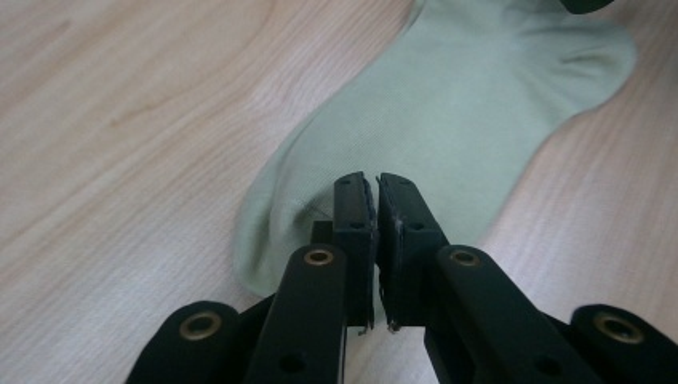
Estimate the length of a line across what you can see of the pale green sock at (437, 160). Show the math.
Real span ≈ 8.2 cm
Edge pixels: (355, 80), (493, 216)
Apparent span = √((493 - 355)² + (216 - 80)²) = 194 px
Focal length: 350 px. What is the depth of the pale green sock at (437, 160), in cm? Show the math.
Depth = focal length · real span / apparent span = 350 · 8.2 / 194 = 14.8 cm
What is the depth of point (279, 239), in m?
0.107
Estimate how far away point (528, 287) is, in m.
0.130
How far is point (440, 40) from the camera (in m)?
0.163
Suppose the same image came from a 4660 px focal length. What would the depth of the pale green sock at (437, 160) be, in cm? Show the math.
Depth = focal length · real span / apparent span = 4660 · 8.2 / 194 = 197.0 cm
